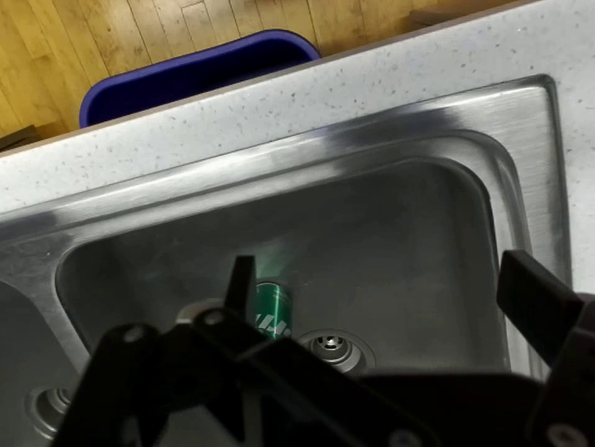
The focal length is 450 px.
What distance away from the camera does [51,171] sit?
33.0 cm

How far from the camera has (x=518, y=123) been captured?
0.297 meters

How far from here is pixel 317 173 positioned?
1.062 ft

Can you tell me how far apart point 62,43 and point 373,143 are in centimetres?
112.6

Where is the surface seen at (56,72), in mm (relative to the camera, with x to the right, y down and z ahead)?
(-628, -394, 1168)

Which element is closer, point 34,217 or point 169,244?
point 34,217

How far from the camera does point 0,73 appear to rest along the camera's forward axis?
3.861ft

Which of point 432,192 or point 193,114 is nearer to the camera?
point 193,114

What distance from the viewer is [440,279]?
0.499 m

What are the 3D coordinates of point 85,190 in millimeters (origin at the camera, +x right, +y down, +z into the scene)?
(-158, -24, 335)

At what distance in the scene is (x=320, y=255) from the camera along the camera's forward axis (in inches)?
19.54

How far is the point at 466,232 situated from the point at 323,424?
0.360m

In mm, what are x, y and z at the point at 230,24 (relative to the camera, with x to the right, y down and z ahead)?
(-164, -485, 1098)

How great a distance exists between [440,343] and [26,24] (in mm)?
1211

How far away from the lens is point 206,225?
1.593 ft

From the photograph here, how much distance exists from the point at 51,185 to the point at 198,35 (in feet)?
2.936

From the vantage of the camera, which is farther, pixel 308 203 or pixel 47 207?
pixel 308 203

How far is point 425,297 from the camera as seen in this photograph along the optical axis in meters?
0.513

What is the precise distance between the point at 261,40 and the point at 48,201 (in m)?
0.393

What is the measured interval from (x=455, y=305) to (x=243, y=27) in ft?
2.882

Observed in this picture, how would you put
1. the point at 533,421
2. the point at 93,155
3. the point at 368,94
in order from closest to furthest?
the point at 533,421 < the point at 368,94 < the point at 93,155

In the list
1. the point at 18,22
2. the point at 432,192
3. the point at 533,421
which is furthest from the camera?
the point at 18,22

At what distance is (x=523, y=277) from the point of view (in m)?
0.144
